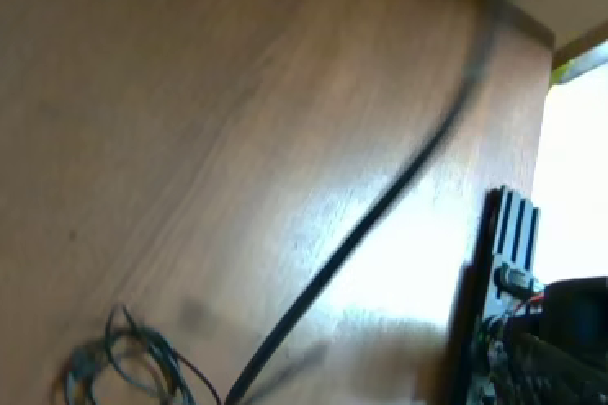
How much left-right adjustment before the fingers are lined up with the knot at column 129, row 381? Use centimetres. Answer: Left by 9.8 cm
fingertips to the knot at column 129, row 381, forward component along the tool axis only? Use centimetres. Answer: 23.4 cm
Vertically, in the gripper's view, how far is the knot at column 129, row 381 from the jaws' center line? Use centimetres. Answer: Down by 26.7 cm
